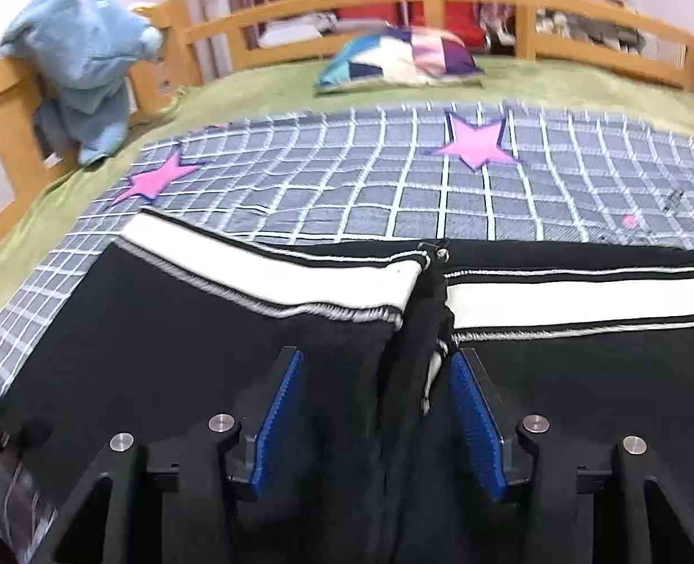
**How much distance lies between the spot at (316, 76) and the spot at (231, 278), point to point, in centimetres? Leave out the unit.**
78.4

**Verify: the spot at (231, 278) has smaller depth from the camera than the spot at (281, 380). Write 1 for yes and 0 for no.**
0

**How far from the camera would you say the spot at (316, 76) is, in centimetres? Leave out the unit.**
80.3

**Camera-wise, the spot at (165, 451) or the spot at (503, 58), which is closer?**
spot at (165, 451)

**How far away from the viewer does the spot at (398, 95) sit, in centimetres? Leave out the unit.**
61.9

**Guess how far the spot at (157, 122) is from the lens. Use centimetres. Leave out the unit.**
84.0

